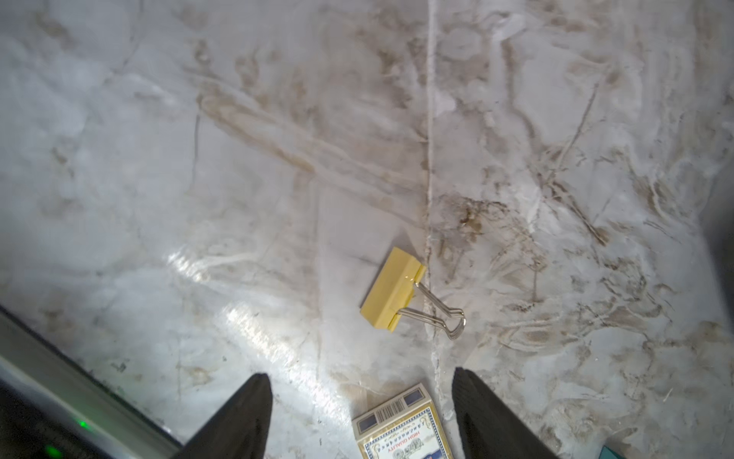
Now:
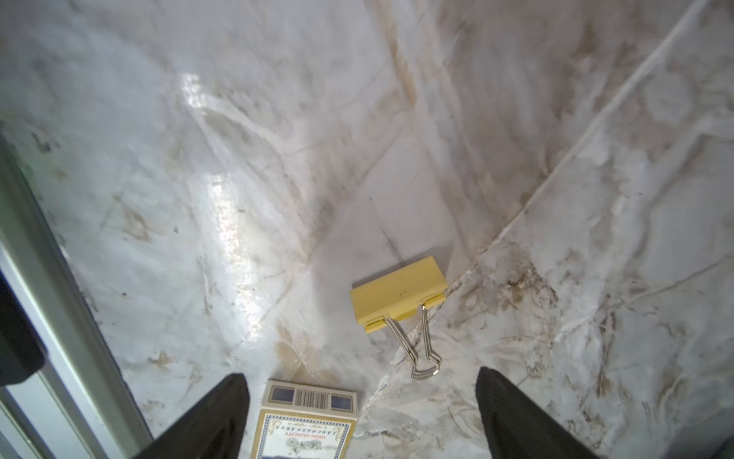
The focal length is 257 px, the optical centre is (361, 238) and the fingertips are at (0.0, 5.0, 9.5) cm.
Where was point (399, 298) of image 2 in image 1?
[391, 290]
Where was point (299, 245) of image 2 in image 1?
[306, 307]
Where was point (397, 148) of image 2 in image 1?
[323, 201]
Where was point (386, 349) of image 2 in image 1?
[417, 333]
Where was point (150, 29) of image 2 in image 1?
[144, 252]
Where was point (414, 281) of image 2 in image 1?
[393, 271]
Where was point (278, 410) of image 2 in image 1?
[370, 436]
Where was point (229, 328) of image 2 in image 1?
[299, 401]
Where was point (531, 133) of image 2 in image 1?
[395, 128]
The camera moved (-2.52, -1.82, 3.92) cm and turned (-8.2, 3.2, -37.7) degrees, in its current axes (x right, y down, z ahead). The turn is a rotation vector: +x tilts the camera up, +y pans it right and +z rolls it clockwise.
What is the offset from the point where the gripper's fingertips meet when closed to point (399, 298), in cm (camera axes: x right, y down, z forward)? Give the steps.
In image 1: (391, 290)
Lens distortion: small
Corrected for the turn = (391, 290) rotated by (8.2, -3.2, 37.7) degrees = (351, 258)
Disparity in x = 351 - 399 = -48 px
Pixels from centre = 351 - 361 = -10 px
Depth = (focal length * move right - pixels from centre * move ahead) / disparity = (257 * (-2.52) - (-10) * 3.92) / (-48) = (-647.64 - (-39.2)) / (-48) = -608.44 / (-48) = 12.7 cm
Right of the camera ≈ 1.9 cm
Down from the camera ≈ 2.8 cm
From the fingertips = (right, down, depth) - fingertips = (1.9, 2.8, 12.7) - (0.0, 5.0, 9.5) = (1.9, -2.2, 3.2) cm
Would closing now pinch that exact spot? no
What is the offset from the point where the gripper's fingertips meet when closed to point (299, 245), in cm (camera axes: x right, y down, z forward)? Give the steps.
In image 1: (306, 307)
Lens distortion: small, but non-square pixels can throw off triangulation
Estimated depth ≈ 13.9 cm
Right of the camera = (x - centre x) * depth / focal length = (299 - 361) * 13.9 / 257 = -3.4 cm
Down from the camera = (y - centre y) * depth / focal length = (245 - 238) * 13.9 / 257 = 0.4 cm
From the fingertips = (right, down, depth) - fingertips = (-3.4, 0.4, 13.9) - (0.0, 5.0, 9.5) = (-3.4, -4.6, 4.4) cm
Would closing now pinch that exact spot? no
